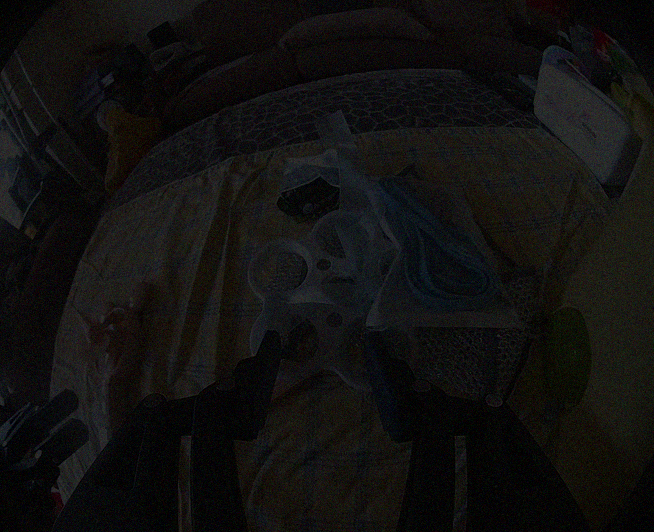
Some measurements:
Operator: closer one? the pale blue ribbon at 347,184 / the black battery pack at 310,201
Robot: The pale blue ribbon.
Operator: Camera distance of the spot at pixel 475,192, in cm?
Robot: Around 17.3 cm.
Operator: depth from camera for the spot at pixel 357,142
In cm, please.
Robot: Around 23.6 cm.
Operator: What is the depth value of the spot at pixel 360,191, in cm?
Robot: Around 13.9 cm.
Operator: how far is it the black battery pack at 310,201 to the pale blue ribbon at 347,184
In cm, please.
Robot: Around 4.7 cm.
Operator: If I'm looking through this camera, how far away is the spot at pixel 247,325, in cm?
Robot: Around 16.3 cm.
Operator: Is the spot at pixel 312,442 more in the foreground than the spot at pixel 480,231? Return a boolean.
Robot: True
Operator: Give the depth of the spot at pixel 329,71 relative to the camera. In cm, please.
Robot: Around 67.7 cm.
